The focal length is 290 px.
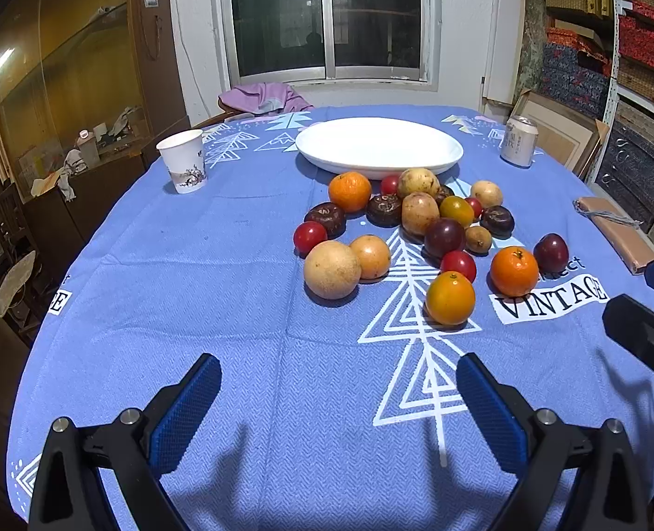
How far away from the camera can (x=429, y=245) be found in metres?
0.240

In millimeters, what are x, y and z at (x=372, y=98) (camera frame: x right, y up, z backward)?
(238, 910, -1352)

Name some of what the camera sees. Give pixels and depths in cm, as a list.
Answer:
- paper cup (182, 160): 35.4 cm
- empty white oval plate (379, 146): 45.4 cm

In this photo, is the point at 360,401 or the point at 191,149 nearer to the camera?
the point at 360,401

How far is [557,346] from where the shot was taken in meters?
0.166

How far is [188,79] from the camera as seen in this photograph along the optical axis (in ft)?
3.822

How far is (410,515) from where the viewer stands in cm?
10.4

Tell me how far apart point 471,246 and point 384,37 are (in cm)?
158.2

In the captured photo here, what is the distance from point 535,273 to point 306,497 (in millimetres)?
234

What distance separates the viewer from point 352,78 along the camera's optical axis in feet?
4.425

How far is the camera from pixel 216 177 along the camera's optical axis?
0.420 metres

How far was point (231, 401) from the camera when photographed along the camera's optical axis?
16.4 cm

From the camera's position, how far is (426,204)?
251 mm

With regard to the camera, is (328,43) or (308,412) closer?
(308,412)

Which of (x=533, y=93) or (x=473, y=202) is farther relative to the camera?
(x=533, y=93)

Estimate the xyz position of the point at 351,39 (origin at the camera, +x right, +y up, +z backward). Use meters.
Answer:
(0.120, 1.244, -1.205)

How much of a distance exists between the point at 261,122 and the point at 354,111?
0.229m

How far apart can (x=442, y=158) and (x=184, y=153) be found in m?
0.386
